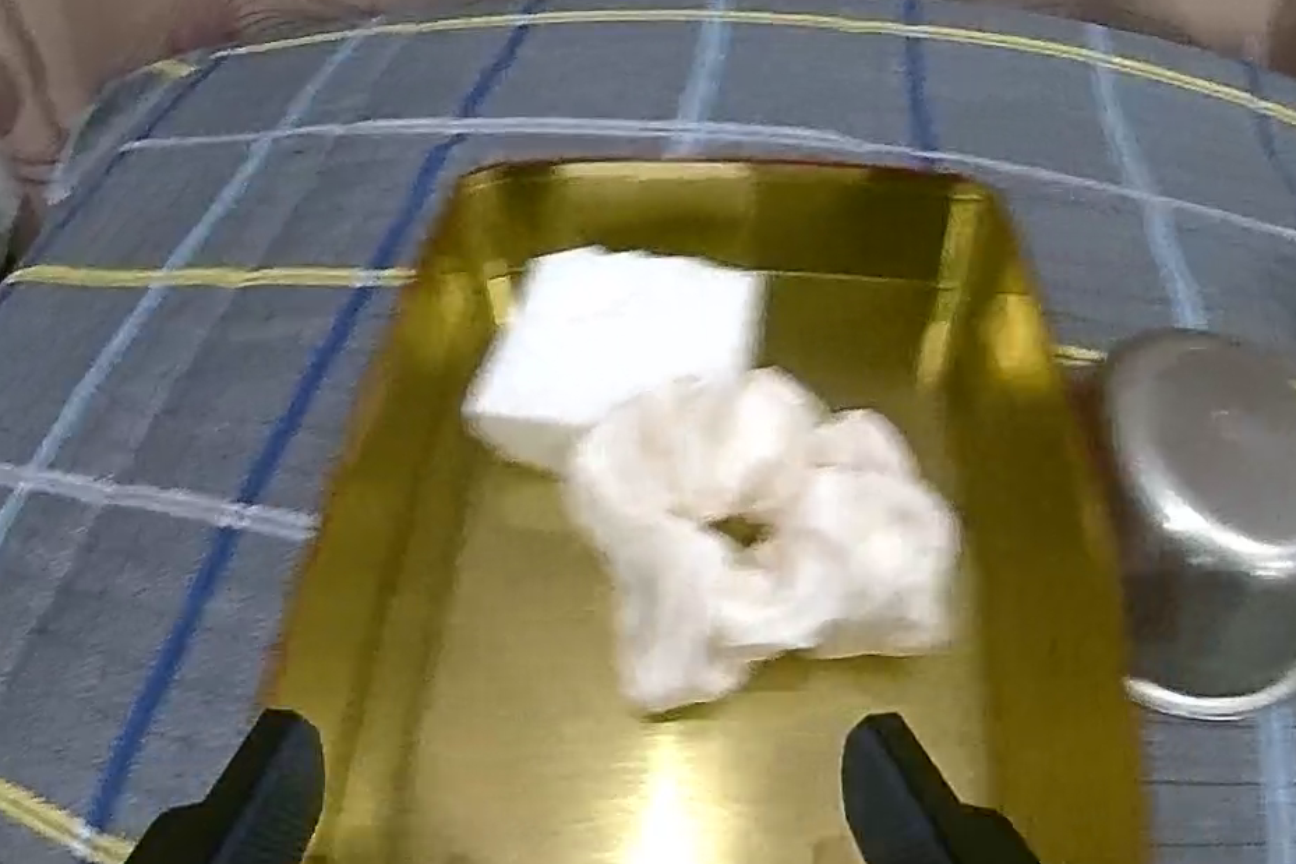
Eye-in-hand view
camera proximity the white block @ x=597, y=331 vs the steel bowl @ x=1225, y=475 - The steel bowl.
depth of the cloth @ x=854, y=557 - 17.8 centimeters.
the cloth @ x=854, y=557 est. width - 8.2 centimeters.
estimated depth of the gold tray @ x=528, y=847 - 18.2 centimeters.
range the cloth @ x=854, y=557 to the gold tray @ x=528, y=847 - 9.8 centimeters.
